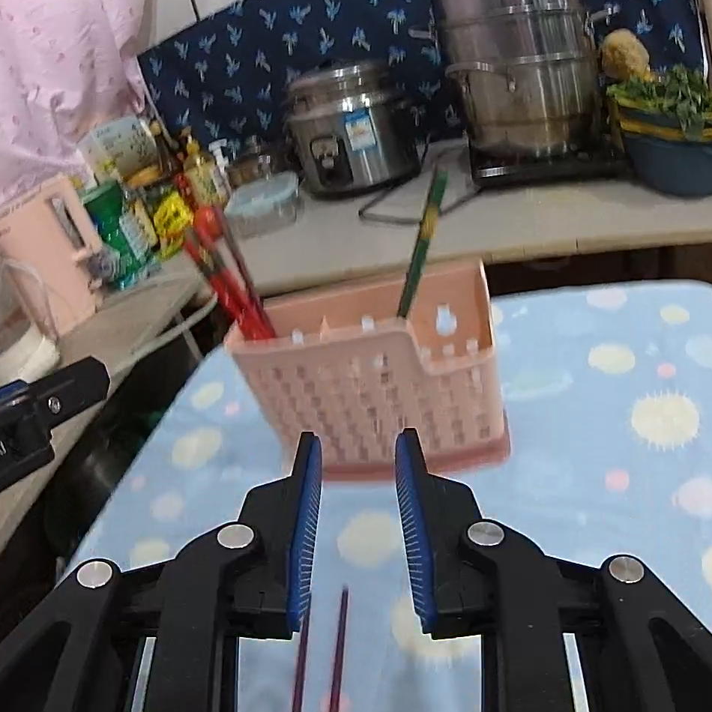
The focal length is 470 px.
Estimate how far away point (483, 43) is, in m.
0.616
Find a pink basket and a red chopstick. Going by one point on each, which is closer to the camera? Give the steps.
Pink basket: at (347, 372), depth ≈ 31.2 cm
Red chopstick: at (339, 653), depth ≈ 25.2 cm
Comparison: 25.2 < 31.2
Closer to the camera: red chopstick
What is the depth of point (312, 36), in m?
0.962
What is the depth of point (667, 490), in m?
0.268
